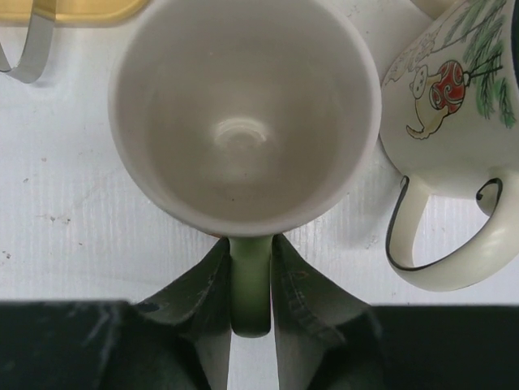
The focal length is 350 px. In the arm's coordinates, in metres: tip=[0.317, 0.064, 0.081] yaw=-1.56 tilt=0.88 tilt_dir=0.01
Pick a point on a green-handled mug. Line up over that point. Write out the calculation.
Green-handled mug: at (246, 107)
Going straight down, the gripper lands at: (252, 239)
Gap right in the picture ≈ -0.002 m
Gap up in the picture ≈ 0.058 m
Picture right, in the arm's axes = (cos(yaw), sin(yaw)) = (cos(-1.56), sin(-1.56)) = (0.011, -1.000)
Picture up, in the arm's axes = (-sin(yaw), cos(yaw)) = (1.000, 0.011)
Move = gap right × picture right + gap up × picture up = -0.002 × (0.011, -1.000) + 0.058 × (1.000, 0.011) = (0.058, 0.003) m
Goal = tip + move = (0.317, 0.064) + (0.058, 0.003) = (0.375, 0.067) m
Length of the move = √(0.058² + 0.003²) = 0.058 m
Lined up before moving (within 0.02 m)? 0.058 ≥ 0.02, so no
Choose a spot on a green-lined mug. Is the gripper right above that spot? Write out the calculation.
Green-lined mug: at (491, 130)
Going straight down, the gripper lands at: (252, 239)
Gap right in the picture ≈ 0.080 m
Gap up in the picture ≈ 0.041 m
Picture right, in the arm's axes = (cos(yaw), sin(yaw)) = (cos(-1.56), sin(-1.56)) = (0.011, -1.000)
Picture up, in the arm's axes = (-sin(yaw), cos(yaw)) = (1.000, 0.011)
Move = gap right × picture right + gap up × picture up = 0.080 × (0.011, -1.000) + 0.041 × (1.000, 0.011) = (0.042, -0.080) m
Goal = tip + move = (0.317, 0.064) + (0.042, -0.080) = (0.359, -0.016) m
Length of the move = √(0.042² + (-0.080)²) = 0.090 m
Lined up (within 0.02 m)? 0.090 ≥ 0.02, so no
